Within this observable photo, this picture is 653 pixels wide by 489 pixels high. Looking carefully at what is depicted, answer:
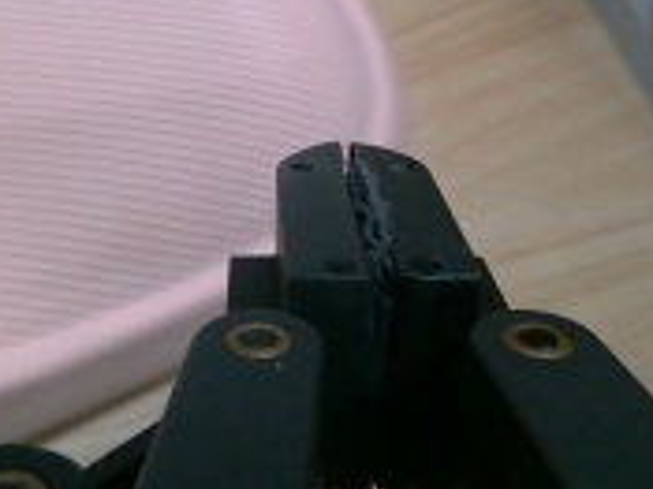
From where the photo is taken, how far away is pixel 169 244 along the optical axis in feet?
0.459

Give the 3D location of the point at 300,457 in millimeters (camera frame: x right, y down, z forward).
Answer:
(-2, 15, 60)

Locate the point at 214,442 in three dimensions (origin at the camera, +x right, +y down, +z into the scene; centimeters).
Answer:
(-0.9, 1.5, 6.1)

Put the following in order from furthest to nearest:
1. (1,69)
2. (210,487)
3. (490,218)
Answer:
(490,218), (1,69), (210,487)

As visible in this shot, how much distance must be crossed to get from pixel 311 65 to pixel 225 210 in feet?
0.110

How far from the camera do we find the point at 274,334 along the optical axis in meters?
0.075

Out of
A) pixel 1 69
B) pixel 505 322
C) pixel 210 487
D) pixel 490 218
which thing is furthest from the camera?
pixel 490 218

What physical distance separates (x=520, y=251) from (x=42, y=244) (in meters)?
0.105

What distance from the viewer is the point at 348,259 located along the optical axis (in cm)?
8.4

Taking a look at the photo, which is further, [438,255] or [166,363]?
[166,363]

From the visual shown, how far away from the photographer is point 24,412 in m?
0.136

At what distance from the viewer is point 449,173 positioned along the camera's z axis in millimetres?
186

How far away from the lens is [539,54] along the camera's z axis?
0.200m

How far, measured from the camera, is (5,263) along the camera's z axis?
13.7 cm

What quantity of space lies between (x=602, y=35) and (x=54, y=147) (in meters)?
0.139

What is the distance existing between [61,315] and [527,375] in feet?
0.296

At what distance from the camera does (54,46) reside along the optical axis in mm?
144

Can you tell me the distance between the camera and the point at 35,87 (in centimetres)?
14.3

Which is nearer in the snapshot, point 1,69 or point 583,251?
point 1,69

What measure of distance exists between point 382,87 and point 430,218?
6.7 cm

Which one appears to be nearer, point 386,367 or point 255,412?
point 255,412

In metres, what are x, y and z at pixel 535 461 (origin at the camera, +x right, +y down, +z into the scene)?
(0.016, 0.016, 0.063)

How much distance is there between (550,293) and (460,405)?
0.364ft
